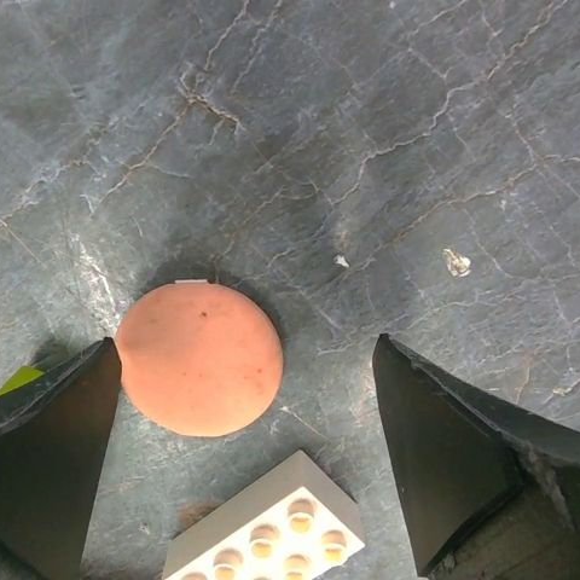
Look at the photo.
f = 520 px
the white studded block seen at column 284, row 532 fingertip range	63 mm
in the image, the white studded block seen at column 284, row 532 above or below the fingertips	below
